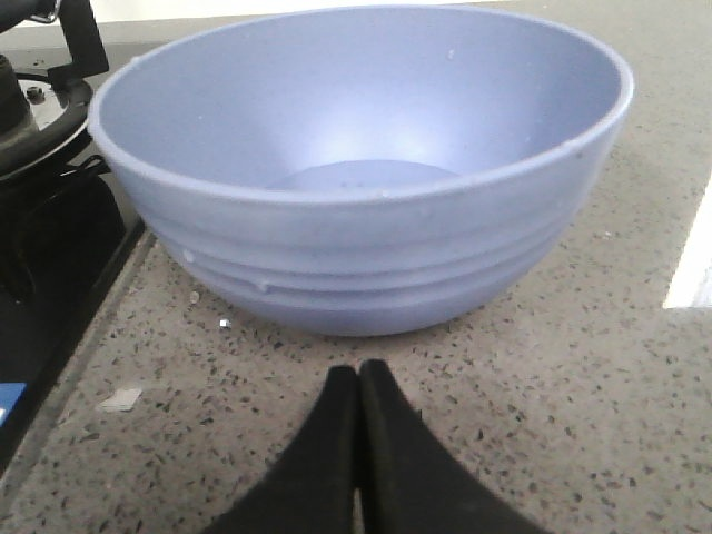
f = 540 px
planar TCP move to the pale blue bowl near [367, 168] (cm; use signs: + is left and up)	(-0.5, 2.3)
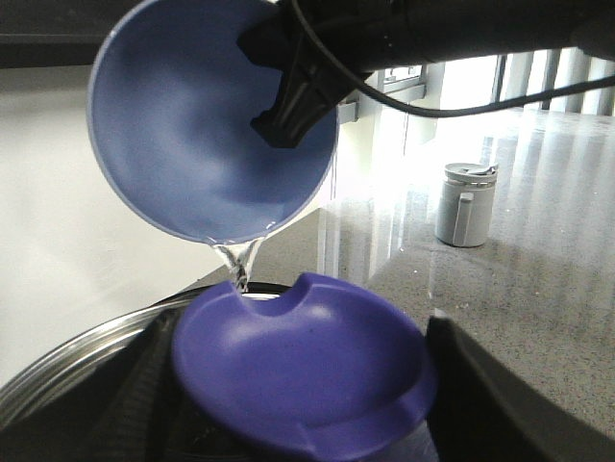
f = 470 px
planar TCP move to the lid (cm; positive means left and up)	(0.2, -0.4)
